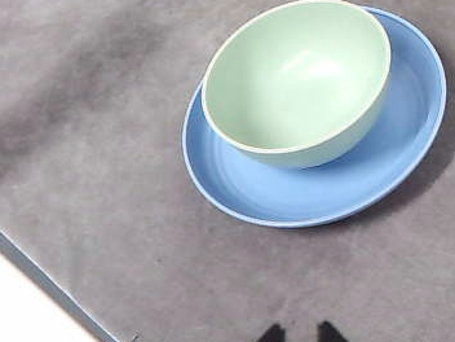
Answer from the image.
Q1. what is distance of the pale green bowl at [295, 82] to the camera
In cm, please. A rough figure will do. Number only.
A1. 45

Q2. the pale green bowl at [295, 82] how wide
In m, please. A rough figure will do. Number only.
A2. 0.13

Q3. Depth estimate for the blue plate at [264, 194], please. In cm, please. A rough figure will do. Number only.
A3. 42

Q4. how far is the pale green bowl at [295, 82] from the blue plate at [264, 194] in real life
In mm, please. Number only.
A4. 97

